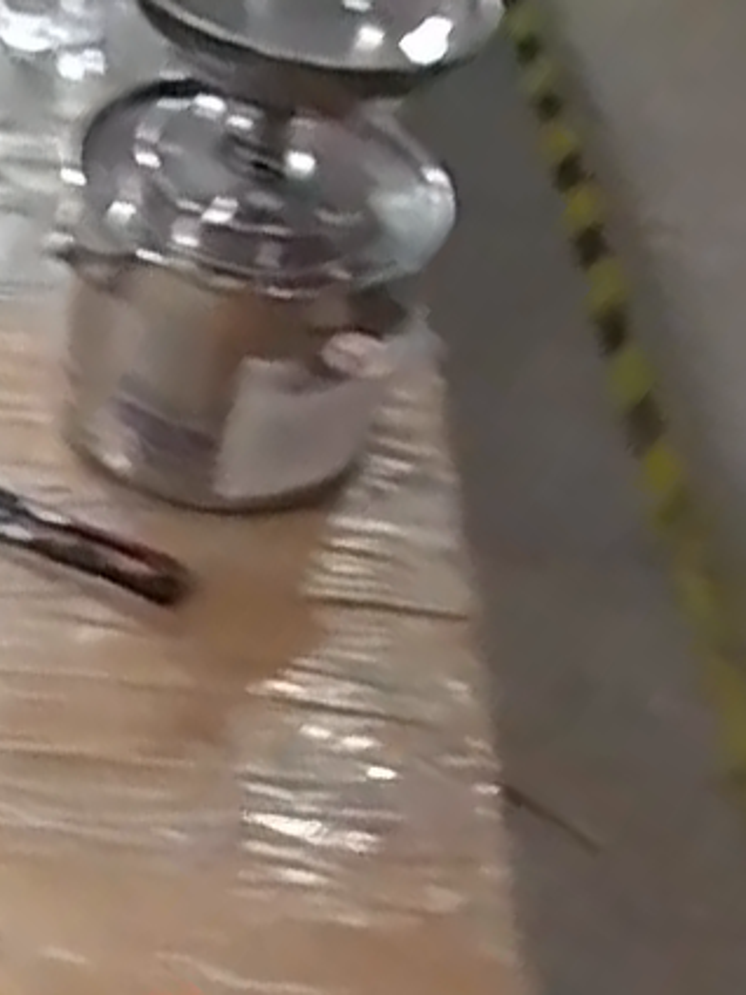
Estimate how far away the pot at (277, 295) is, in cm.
58.0
